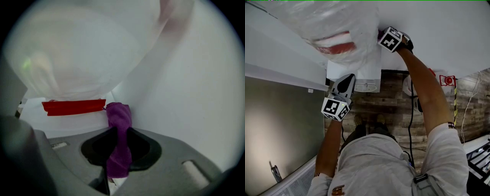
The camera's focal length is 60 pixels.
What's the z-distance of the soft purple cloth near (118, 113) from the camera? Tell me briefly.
About 10.9 cm from the camera.
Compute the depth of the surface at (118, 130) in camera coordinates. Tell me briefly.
Roughly 9.8 cm.
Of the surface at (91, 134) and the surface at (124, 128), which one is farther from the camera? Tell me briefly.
The surface at (124, 128), it's more distant.
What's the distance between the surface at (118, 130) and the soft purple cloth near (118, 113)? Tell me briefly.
3.2 cm
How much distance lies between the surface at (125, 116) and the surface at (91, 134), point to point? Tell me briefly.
Close to 6.6 cm.
